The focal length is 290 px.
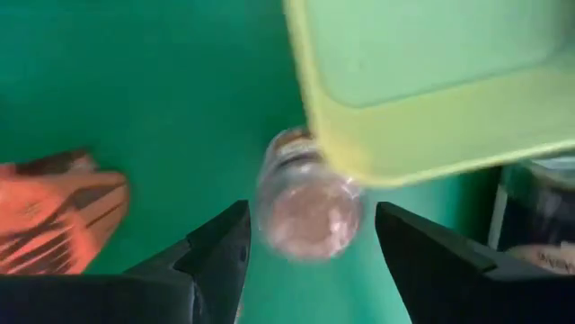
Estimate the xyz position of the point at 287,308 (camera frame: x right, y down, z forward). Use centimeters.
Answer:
(-0.3, 9.3, 18.8)

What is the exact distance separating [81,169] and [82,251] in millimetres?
37

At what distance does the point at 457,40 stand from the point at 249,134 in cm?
10.3

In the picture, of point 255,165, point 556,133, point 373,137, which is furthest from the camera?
point 255,165

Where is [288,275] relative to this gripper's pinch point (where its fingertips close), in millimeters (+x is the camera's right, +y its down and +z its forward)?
(-12, 50, 69)

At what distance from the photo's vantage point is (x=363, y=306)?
0.19m

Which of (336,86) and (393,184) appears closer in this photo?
(393,184)

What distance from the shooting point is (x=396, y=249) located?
92 mm

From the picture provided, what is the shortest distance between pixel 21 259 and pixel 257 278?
113mm

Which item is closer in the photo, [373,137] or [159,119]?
[373,137]

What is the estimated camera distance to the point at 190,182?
15.6 centimetres

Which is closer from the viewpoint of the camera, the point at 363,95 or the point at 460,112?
the point at 460,112

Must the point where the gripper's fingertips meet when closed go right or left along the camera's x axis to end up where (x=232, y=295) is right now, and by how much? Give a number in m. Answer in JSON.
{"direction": "left", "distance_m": 0.027}

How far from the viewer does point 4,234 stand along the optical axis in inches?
3.88

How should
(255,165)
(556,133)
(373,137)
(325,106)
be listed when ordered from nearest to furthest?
(556,133)
(373,137)
(325,106)
(255,165)

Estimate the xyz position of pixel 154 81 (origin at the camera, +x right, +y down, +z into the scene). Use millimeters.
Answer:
(-65, -39, 138)

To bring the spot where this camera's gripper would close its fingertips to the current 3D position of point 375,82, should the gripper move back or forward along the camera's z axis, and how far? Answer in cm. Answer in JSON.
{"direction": "forward", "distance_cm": 2.3}

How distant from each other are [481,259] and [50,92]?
186mm

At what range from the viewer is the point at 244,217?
3.58 inches

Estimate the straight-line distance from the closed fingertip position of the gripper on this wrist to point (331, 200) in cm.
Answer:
1.7

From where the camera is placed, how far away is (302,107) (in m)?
0.14

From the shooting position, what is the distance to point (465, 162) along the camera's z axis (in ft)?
0.26

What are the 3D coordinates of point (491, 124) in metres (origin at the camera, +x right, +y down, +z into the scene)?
(0.065, -0.013, 0.093)

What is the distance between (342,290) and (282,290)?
3.8cm

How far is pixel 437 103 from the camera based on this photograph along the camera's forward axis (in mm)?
123

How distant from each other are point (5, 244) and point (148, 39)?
0.314 feet

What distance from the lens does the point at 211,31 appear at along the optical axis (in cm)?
12.9
